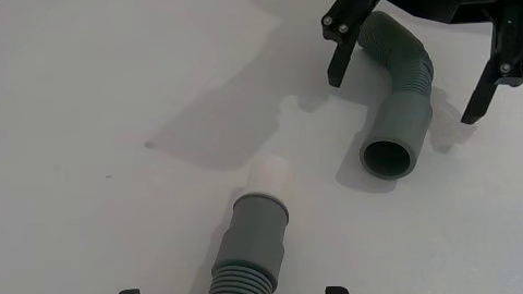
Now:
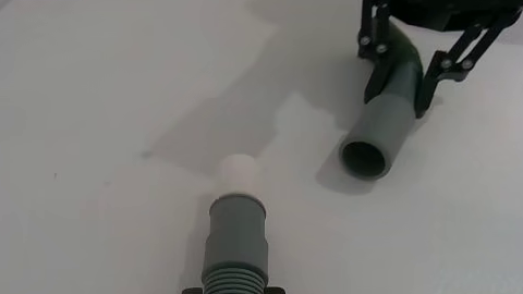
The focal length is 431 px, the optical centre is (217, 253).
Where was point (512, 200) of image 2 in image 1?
[518, 195]
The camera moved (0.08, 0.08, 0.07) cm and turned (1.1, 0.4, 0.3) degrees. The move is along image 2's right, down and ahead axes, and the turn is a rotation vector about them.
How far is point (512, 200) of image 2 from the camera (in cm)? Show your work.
Match in image 1: (518, 195)
Lens distortion: small
Without the rotation = (518, 195) rotated by (-1.1, -0.4, -0.3) degrees = (513, 202)
Disparity in y = 202 - 200 = 2 px, too small to triangulate
Depth ≈ 24.1 cm
